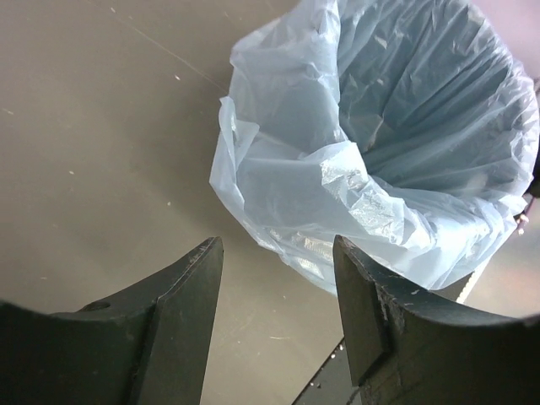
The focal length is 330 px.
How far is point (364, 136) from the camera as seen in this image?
0.38 metres

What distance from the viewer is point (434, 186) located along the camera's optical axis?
295 mm

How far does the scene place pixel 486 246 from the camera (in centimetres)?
22.0

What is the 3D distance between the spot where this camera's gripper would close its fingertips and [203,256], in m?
0.04

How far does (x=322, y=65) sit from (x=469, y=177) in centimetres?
17.1

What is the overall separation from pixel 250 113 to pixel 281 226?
80 mm

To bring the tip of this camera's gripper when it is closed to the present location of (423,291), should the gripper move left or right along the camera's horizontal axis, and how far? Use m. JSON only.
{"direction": "right", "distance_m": 0.039}

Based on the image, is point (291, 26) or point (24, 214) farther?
point (24, 214)

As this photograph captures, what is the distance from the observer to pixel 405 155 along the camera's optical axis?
1.076 feet

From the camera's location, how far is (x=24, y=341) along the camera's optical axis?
1.56 inches

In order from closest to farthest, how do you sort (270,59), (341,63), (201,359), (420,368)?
(420,368)
(201,359)
(270,59)
(341,63)

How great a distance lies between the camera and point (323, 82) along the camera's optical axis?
183 millimetres

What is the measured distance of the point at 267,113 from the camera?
21.3cm

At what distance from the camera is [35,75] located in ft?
1.16

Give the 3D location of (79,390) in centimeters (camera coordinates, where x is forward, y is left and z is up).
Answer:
(5.1, 3.0, -2.9)

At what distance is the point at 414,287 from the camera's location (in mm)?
90

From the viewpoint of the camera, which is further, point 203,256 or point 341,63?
point 341,63

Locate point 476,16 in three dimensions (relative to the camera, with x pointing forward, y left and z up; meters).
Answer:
(0.260, -0.161, 0.149)

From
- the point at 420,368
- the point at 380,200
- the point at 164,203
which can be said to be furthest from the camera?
the point at 164,203

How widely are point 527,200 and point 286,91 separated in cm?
65.1

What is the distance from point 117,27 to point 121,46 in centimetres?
2.5

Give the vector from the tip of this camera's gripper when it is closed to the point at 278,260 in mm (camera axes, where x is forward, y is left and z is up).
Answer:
(280, -5, -55)

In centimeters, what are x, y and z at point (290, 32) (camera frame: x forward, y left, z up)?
(21.7, -1.1, 11.3)

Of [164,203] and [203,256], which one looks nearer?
[203,256]

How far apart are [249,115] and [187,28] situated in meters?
0.28

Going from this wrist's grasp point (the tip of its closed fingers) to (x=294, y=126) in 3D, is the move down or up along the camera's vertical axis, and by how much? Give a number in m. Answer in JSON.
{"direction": "up", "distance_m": 0.065}

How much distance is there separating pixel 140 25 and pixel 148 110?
11.0 centimetres
